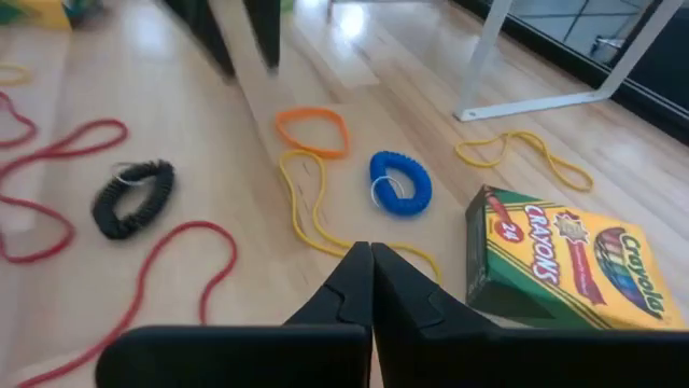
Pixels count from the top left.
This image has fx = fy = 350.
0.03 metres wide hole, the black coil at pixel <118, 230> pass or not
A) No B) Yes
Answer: A)
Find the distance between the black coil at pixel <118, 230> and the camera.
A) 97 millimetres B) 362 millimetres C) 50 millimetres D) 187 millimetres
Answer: D)
